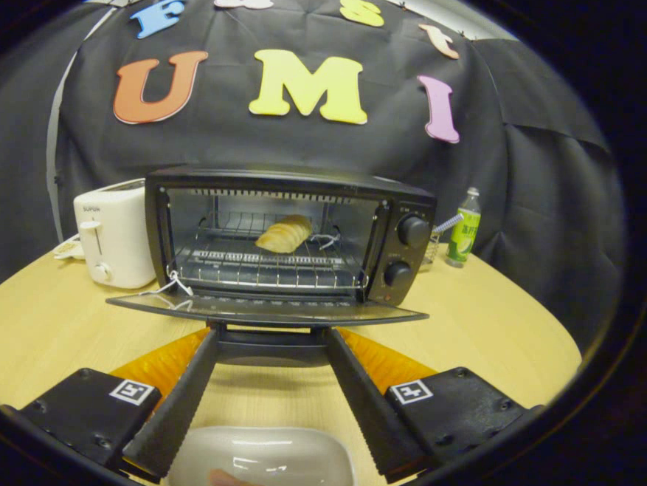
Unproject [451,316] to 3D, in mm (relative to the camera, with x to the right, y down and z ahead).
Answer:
(215, 132, 338)

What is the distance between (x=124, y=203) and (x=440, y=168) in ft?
2.84

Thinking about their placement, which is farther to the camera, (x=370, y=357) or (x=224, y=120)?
(x=224, y=120)

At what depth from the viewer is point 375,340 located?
27.5 centimetres

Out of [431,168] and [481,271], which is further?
[431,168]

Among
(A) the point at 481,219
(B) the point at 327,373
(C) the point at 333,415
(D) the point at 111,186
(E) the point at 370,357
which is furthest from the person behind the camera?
(A) the point at 481,219

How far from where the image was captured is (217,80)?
0.49 meters

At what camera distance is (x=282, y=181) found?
222 mm

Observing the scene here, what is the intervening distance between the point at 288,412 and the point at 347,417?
0.180ft

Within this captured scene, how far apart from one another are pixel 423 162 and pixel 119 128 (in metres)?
0.95

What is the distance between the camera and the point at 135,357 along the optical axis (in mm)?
167

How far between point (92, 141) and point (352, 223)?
2.593 ft

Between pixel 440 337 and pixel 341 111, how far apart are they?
677 mm

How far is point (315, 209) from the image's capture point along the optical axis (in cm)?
45.1

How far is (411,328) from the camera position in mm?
305

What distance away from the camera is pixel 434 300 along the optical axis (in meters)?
0.38

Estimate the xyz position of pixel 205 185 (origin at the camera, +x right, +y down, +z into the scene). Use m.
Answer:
(-0.112, -0.065, 0.209)

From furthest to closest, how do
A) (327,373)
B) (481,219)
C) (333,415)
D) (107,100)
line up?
(481,219), (107,100), (327,373), (333,415)

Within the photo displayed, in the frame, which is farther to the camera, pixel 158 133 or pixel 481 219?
pixel 481 219

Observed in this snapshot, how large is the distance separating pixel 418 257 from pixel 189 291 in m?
0.28

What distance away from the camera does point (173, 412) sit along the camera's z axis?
2.10 inches

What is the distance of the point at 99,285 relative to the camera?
24.7 cm

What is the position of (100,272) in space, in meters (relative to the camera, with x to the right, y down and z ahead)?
(-0.309, 0.049, 0.230)
